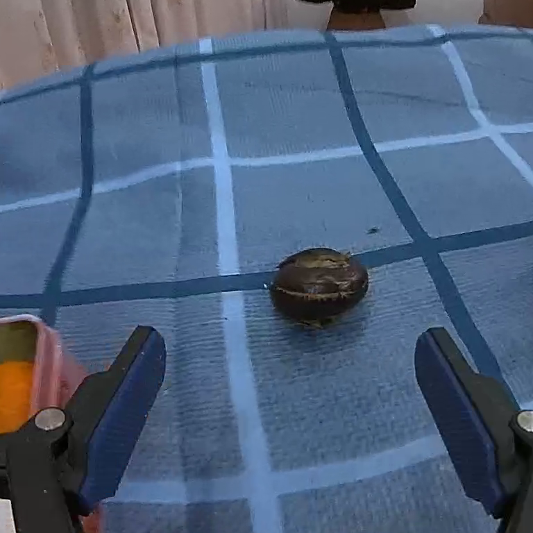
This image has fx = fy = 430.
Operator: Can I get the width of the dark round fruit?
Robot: 0.043 metres
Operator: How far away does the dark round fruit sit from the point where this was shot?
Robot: 0.179 metres
